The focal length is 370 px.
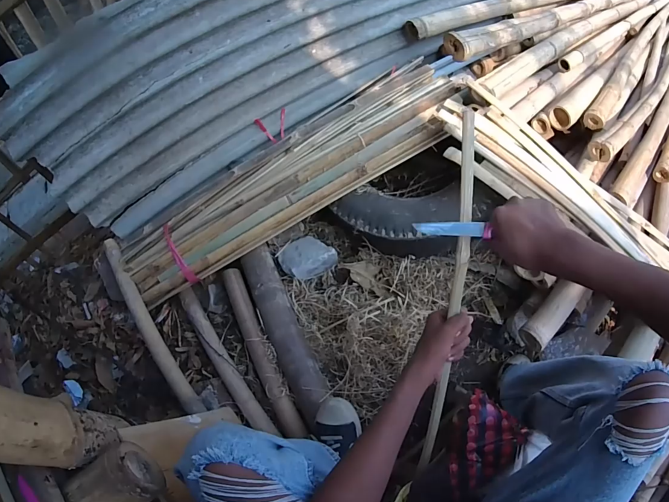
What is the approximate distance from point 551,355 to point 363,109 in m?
0.777

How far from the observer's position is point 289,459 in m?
0.374

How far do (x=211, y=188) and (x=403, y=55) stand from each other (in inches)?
28.23

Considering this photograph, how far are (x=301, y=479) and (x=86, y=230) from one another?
1.132 meters

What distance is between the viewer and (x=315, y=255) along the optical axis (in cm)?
95.2

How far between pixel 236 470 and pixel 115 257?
0.742m

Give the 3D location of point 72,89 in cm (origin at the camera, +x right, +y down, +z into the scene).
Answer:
(-58.8, -32.4, 60.4)

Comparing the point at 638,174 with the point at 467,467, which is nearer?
the point at 467,467

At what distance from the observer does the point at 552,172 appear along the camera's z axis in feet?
2.257

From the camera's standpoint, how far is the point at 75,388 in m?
0.845

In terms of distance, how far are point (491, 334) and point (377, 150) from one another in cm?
54.4

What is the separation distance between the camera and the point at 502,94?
2.543 ft

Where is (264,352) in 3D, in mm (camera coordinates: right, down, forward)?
(-165, 238, 834)

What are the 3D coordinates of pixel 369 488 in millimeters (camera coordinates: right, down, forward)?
(30, 268, 352)

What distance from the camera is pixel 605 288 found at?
1.010 feet

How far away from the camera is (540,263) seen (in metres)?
0.369

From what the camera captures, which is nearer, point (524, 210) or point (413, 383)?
point (524, 210)

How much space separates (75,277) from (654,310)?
1392 mm

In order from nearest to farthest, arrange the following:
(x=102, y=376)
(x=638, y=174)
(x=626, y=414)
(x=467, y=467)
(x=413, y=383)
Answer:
(x=626, y=414)
(x=413, y=383)
(x=467, y=467)
(x=638, y=174)
(x=102, y=376)

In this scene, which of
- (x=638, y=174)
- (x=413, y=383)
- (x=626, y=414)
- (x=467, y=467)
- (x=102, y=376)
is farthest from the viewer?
(x=102, y=376)

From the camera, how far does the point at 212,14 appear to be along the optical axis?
681 mm

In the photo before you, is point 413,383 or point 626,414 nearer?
point 626,414

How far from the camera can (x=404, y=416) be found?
42.8 centimetres
